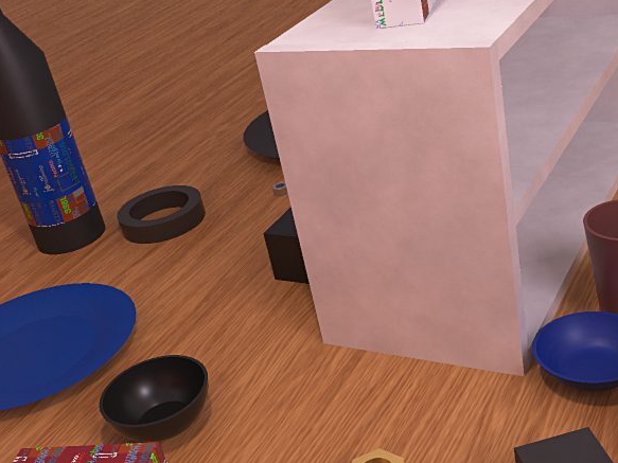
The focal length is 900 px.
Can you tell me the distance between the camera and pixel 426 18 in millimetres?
694

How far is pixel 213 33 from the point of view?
1882 millimetres

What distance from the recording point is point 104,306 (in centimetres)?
95.6

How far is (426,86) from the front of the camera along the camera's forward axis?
0.65 meters

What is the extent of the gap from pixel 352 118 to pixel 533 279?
260mm

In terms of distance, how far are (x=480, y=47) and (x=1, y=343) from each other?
603 mm

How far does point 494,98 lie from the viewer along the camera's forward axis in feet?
2.04

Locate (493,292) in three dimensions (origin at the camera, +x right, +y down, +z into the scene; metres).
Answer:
(0.146, 0.049, 0.710)

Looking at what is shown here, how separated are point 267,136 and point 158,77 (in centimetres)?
47.4

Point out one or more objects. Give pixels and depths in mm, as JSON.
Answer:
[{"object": "bowl", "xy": [594, 350], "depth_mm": 743}]

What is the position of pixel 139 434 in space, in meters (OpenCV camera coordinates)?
(-0.137, 0.165, 0.729)

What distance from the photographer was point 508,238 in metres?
0.68

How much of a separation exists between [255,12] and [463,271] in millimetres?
1374

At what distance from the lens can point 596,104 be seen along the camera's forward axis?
3.577 ft

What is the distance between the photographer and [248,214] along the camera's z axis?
3.626 feet
